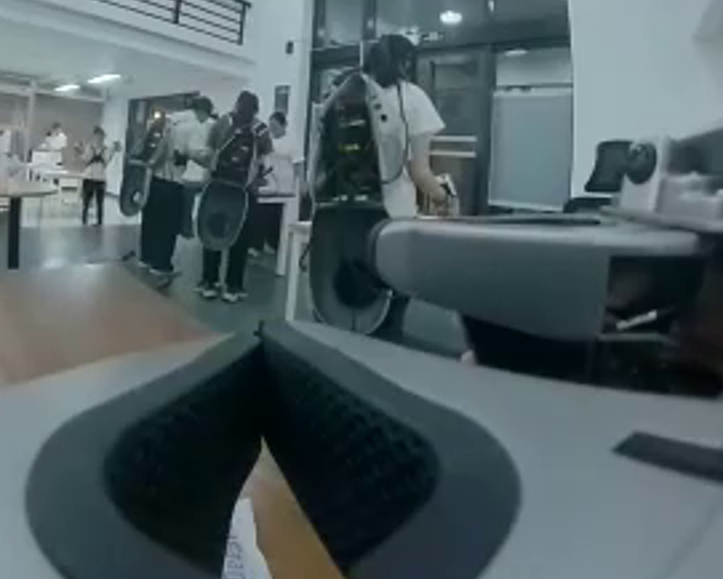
For the point at [489, 153] versus the point at [606, 100], closer to the camera is the point at [606, 100].
Of the point at [372, 196] and the point at [196, 65], the one farther from the camera is the point at [196, 65].
Comparing how far the point at [526, 156] and the point at [582, 129] are from the camera, the farther is the point at [526, 156].
The point at [196, 65] lies at a distance from the point at [372, 196] of about 4.93 m.
